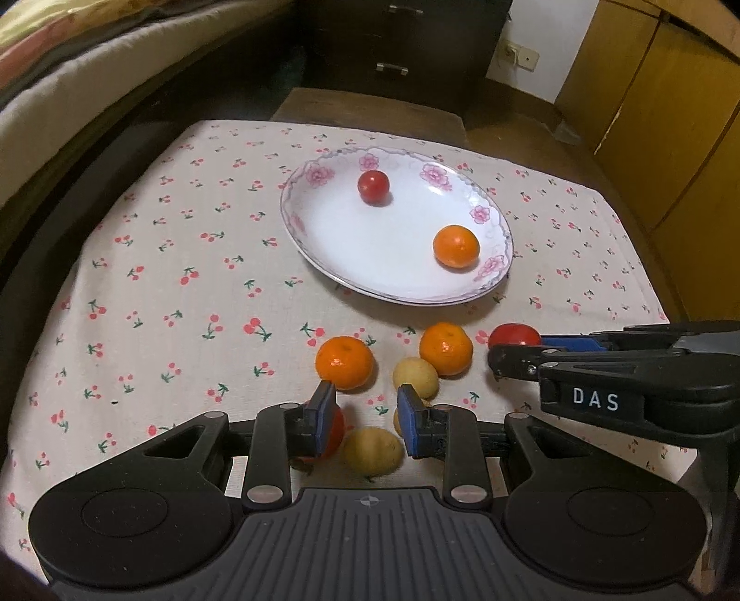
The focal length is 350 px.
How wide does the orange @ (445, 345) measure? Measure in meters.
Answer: 0.035
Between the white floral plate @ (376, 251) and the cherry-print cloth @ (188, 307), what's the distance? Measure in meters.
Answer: 0.145
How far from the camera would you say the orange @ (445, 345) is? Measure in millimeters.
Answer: 205
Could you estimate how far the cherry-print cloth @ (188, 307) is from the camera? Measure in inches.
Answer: 8.4
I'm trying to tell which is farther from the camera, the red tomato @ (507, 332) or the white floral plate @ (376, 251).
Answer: white floral plate
